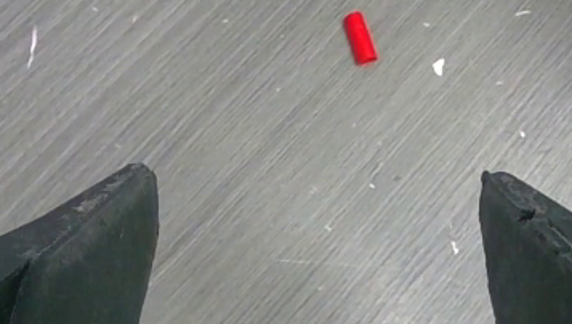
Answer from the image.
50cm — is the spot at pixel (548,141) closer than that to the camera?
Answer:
Yes
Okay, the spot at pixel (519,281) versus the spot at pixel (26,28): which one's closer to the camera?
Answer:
The spot at pixel (519,281)
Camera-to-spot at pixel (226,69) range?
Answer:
40.8cm
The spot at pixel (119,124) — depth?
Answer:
40.3cm
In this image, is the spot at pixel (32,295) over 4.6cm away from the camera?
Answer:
Yes
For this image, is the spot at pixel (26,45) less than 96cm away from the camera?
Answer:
Yes
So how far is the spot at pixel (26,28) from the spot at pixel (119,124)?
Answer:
8.2cm
